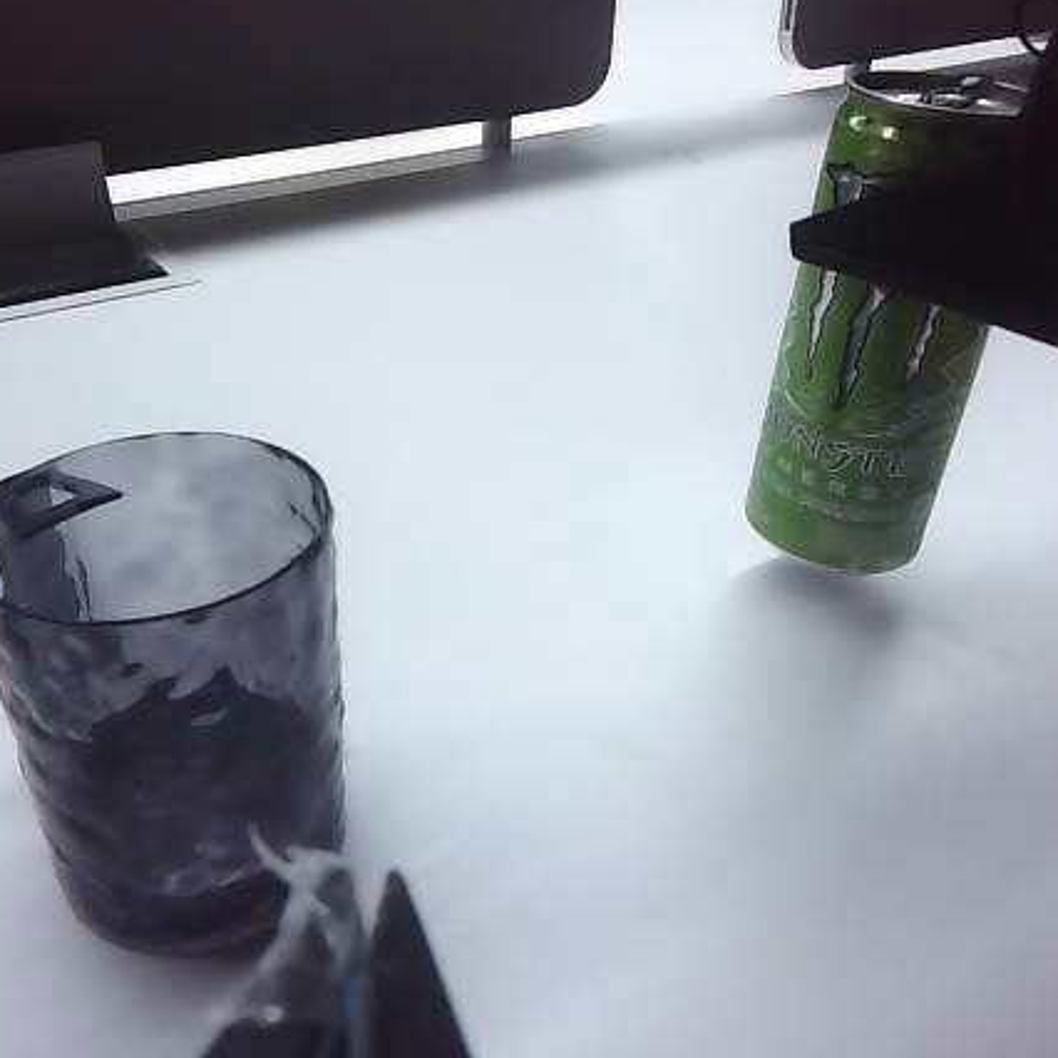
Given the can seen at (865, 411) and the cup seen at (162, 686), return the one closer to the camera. cup
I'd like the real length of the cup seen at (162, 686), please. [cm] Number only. 12.1
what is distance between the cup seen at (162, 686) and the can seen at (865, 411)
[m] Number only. 0.213
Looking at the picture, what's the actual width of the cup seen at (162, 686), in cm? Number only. 7.2
